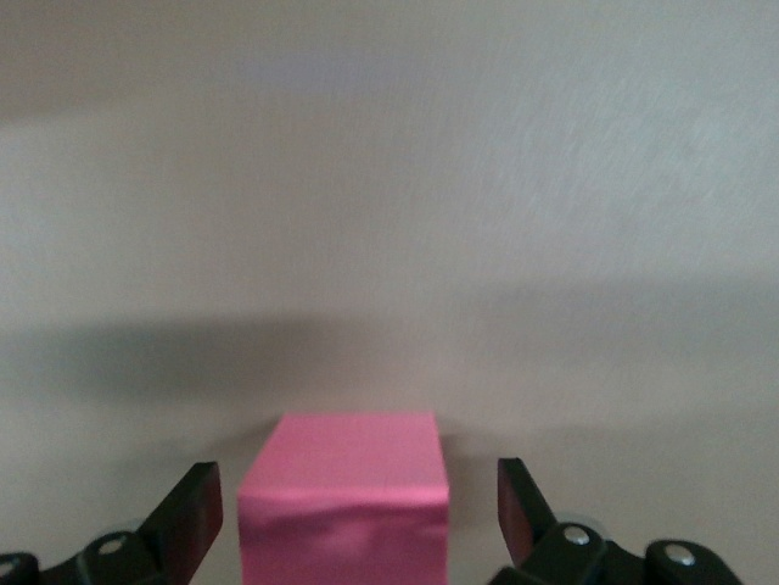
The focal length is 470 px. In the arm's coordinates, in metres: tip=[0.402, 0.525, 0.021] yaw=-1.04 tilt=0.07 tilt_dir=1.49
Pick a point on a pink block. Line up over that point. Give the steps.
Pink block: pixel (345, 492)
Going straight down, the gripper lands at: (361, 466)
Error right in the picture ≈ 0.000 m
Error up in the picture ≈ 0.008 m, ignoring height (the point only appears below the landing spot because of the viewpoint)
Picture right, in the arm's axes = (cos(yaw), sin(yaw)) = (cos(-1.04), sin(-1.04)) = (0.506, -0.862)
Picture up, in the arm's axes = (-sin(yaw), cos(yaw)) = (0.862, 0.506)
Move = error right * picture right + error up * picture up = 0.000 * (0.506, -0.862) + 0.008 * (0.862, 0.506) = (0.007, 0.004) m
Goal = tip + move = (0.402, 0.525) + (0.007, 0.004) = (0.409, 0.529) m
Distance to move = sqrt(0.007^2 + 0.004^2) = 0.008 m
Lined up to begin with (within 0.02 m)? 0.008 < 0.02, so yes
